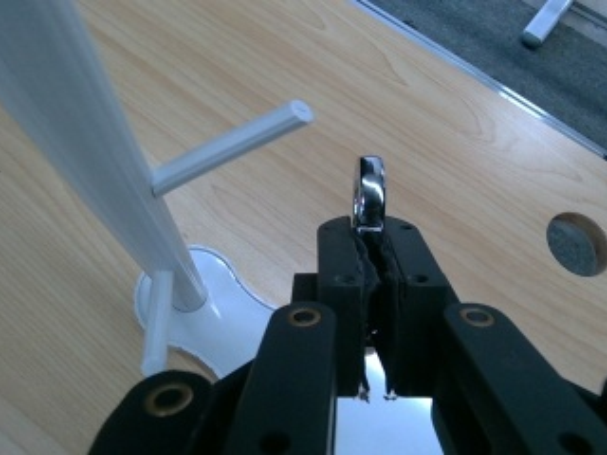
Could you check if the surface at (274, 40) is closer to the camera than 15 centimeters? No
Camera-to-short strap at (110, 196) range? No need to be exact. Not in the image
Point to any pole, then give the depth in cm. (71, 122), 9 centimeters
In this picture, how far from the camera is the surface at (313, 61)? No need to be exact. 33 centimeters
